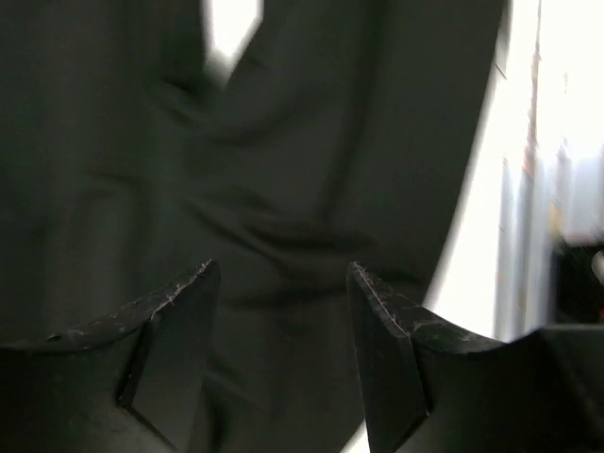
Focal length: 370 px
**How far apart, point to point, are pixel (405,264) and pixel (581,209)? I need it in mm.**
128

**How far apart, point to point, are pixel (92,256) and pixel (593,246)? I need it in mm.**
367

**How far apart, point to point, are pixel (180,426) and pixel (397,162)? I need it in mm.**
211

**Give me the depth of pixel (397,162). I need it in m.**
0.256

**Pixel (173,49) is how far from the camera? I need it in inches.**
9.7

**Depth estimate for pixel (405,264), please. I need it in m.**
0.269

